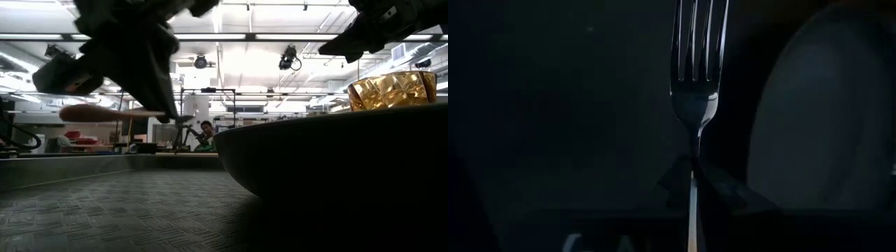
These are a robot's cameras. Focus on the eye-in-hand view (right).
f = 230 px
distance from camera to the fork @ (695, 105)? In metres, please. 0.107m
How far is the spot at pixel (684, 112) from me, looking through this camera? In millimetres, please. 107mm
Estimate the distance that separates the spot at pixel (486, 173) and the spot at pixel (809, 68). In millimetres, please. 281mm
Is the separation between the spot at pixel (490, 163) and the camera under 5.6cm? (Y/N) N
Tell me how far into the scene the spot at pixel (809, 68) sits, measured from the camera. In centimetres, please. 23.1cm
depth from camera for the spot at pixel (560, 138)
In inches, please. 5.7in
